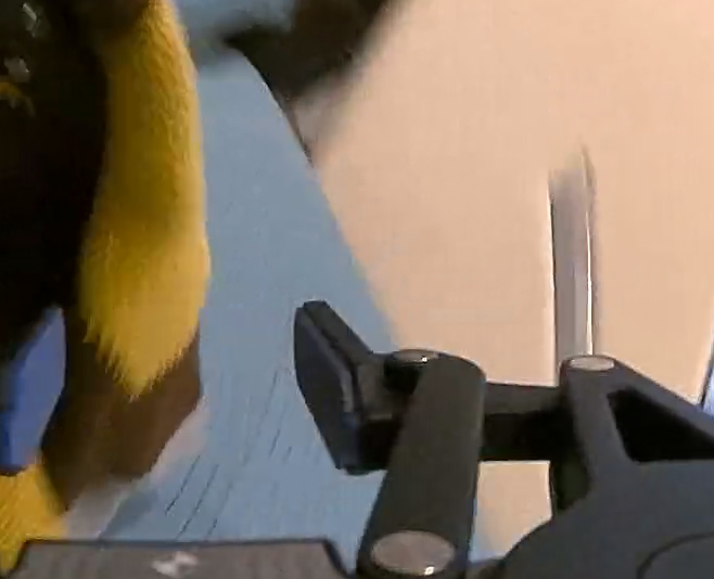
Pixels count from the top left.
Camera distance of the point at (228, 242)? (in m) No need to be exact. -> 0.56 m
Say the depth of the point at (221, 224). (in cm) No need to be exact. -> 56 cm
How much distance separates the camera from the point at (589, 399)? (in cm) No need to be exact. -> 9 cm
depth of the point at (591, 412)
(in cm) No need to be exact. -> 9 cm
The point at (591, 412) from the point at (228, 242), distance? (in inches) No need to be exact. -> 19 in
